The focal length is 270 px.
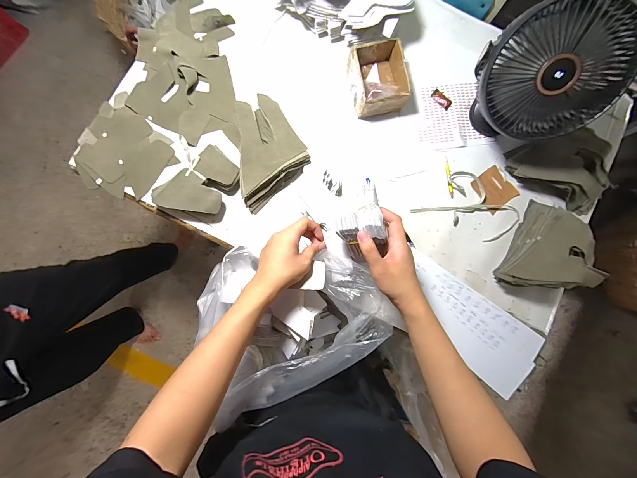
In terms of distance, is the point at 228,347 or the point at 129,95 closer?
the point at 228,347

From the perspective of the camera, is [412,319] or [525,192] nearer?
[412,319]

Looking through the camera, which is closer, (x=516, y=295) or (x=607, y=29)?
(x=607, y=29)

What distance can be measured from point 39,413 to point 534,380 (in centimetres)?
245.3

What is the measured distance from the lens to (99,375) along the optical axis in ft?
4.256

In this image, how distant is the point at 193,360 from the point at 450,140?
0.634 m

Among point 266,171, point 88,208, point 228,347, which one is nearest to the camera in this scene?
point 228,347

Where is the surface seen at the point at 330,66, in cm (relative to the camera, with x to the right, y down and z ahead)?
(2.7, -39.0, 61.3)

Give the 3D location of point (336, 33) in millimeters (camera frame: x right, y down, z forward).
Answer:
(38, -440, 581)

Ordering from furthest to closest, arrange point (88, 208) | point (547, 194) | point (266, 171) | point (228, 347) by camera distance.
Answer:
point (88, 208), point (547, 194), point (266, 171), point (228, 347)

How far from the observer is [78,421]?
135.4cm

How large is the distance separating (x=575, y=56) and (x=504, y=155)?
220mm

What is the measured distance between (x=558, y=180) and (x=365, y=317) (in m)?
0.476

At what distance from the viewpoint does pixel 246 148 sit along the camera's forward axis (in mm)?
527

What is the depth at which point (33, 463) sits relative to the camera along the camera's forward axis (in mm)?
1352

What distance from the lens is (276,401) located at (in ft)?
1.474

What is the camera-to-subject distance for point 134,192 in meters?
0.541

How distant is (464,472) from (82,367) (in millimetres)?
1100

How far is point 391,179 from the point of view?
59.0cm

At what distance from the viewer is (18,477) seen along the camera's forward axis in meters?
1.328

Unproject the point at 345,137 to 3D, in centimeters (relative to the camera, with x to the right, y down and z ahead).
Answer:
(5.9, -22.2, 59.2)

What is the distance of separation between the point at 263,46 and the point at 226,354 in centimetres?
62.3

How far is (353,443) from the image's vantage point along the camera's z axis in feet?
1.042
